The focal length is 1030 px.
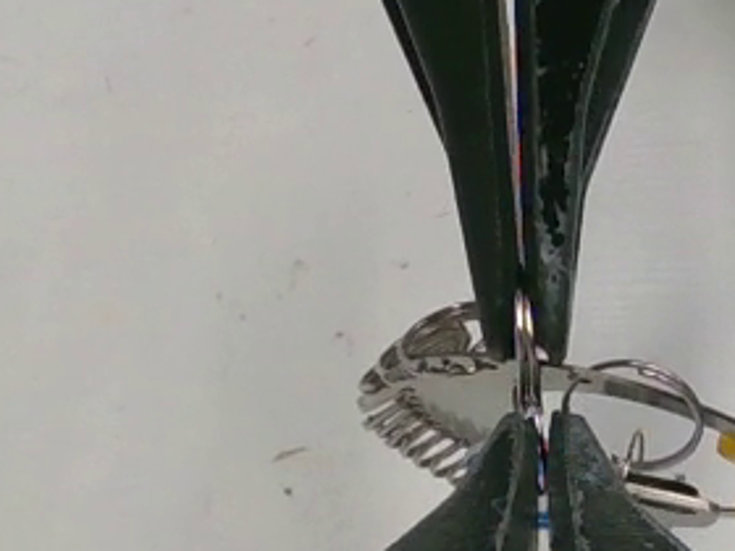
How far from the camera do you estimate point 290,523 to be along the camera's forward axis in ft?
1.444

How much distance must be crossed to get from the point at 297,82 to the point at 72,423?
0.641ft

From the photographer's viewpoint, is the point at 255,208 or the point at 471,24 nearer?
the point at 471,24

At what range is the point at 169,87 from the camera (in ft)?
1.816

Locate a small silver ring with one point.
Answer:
(526,360)

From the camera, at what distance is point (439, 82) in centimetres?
13.1

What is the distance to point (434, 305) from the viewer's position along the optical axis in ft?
1.519

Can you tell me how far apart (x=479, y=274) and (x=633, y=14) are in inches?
1.86

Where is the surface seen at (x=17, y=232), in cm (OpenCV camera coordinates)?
(-16.8, -2.1, 54.0)

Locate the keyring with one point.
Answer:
(423, 405)

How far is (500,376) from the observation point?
0.538ft

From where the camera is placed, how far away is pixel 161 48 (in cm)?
56.6

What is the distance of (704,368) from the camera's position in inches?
16.42

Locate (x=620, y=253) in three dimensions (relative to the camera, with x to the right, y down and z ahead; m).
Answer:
(0.113, -0.010, 0.449)

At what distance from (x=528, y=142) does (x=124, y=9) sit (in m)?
0.491

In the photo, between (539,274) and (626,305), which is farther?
(626,305)

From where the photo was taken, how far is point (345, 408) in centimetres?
45.5

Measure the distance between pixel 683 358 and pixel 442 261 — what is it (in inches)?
4.64
